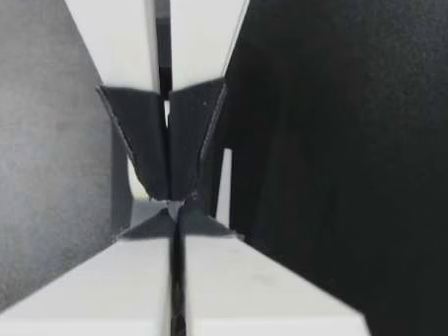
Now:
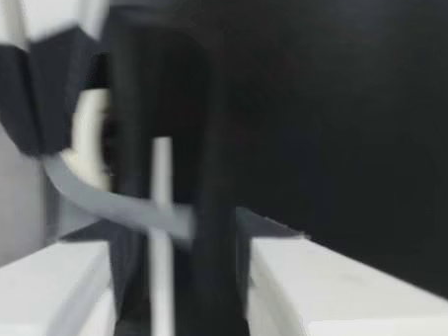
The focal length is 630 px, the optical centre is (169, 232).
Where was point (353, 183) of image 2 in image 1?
[413, 211]
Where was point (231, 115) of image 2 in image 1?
[299, 133]
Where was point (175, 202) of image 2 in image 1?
[235, 213]
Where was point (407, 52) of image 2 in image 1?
out of view
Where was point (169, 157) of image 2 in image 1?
[229, 167]
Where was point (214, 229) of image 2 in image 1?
[272, 243]
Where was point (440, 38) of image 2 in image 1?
out of view
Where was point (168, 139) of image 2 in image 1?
[234, 151]
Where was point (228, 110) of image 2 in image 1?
[296, 128]
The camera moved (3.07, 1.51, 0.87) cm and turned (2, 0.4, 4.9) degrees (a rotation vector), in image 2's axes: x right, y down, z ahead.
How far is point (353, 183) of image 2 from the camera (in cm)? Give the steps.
In image 1: (413, 211)
Lens distortion: small
With the camera's turn undone = (413, 211) rotated by (-2, -0.4, -4.9) degrees = (406, 213)
Parallax in x = 406 - 353 = 53 px
Pixels from centre = 406 - 169 = 237 px
Depth = (focal length * move right - pixels from centre * move ahead) / parallax = (630 * 3.07 - 237 * 0.87) / 53 = (1934.1 - 206.19) / 53 = 1727.91 / 53 = 32.6 cm
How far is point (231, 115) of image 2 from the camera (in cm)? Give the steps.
In image 1: (299, 133)
Lens distortion: small
With the camera's turn undone = (299, 133) rotated by (-2, -0.4, -4.9) degrees = (286, 145)
Parallax in x = 286 - 231 = 55 px
Pixels from centre = 286 - 169 = 117 px
Depth = (focal length * move right - pixels from centre * move ahead) / parallax = (630 * 3.07 - 117 * 0.87) / 55 = (1934.1 - 101.79) / 55 = 1832.31 / 55 = 33.3 cm
